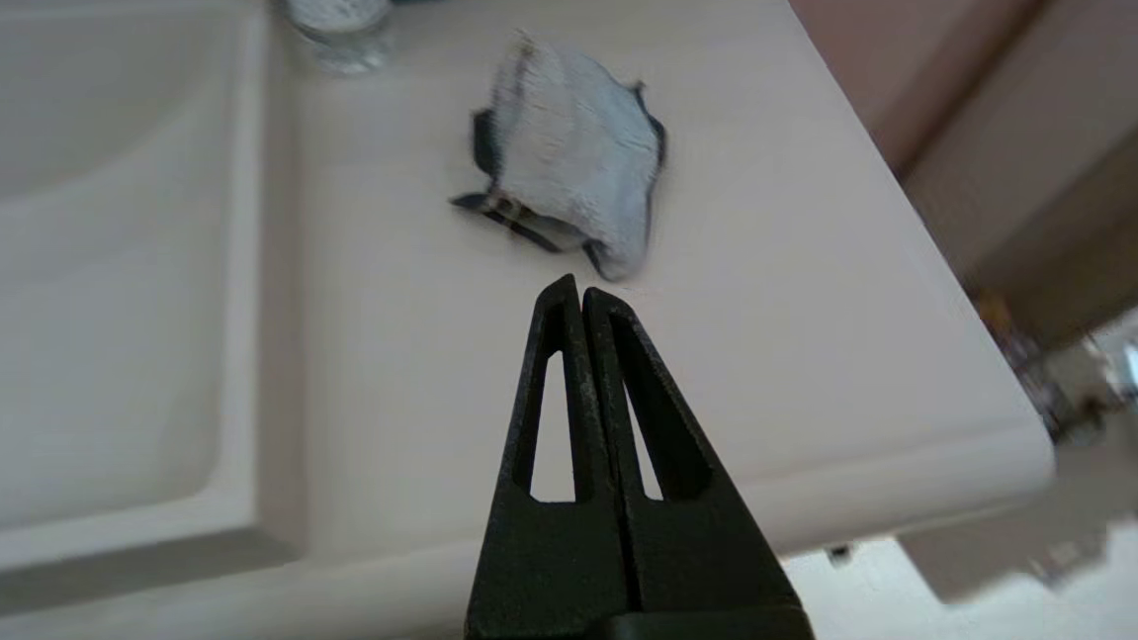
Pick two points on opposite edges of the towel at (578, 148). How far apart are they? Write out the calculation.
Real size ≈ 10.4 cm
Opposite edges: (533, 241), (614, 77)
Apparent size = sqrt((614 - 533)^2 + (241 - 77)^2) = 183 px
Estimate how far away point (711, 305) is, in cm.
35.2
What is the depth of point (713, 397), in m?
0.327
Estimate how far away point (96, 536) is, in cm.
23.4
